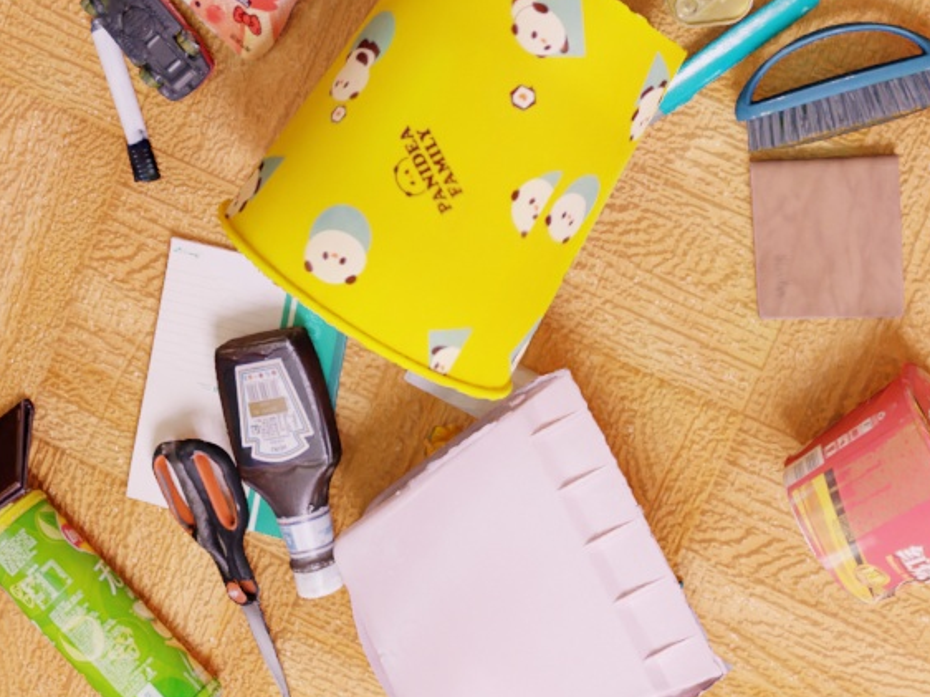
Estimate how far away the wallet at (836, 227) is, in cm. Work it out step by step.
Edge pixels: (830, 157), (830, 319)
Actual size across the line of sight ~ 11.2 cm
Size in pixels = 319 - 157 = 162 px
Focal length ~ 1520 px
Distance from the camera = focal length * actual size / size in pixels = 1520 * 11.2 / 162 = 105.1 cm
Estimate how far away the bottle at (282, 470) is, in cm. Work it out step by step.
Edge pixels: (258, 332), (321, 597)
Actual size across the line of sight ~ 20.0 cm
Size in pixels = sqrt((321 - 258)**2 + (597 - 332)**2) = 272 px
Distance from the camera = focal length * actual size / size in pixels = 1520 * 20.0 / 272 = 111.8 cm
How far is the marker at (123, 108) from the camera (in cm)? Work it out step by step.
Edge pixels: (97, 19), (146, 182)
Actual size across the line of sight ~ 12.9 cm
Size in pixels = sqrt((146 - 97)**2 + (182 - 19)**2) = 170 px
Distance from the camera = focal length * actual size / size in pixels = 1520 * 12.9 / 170 = 115.3 cm
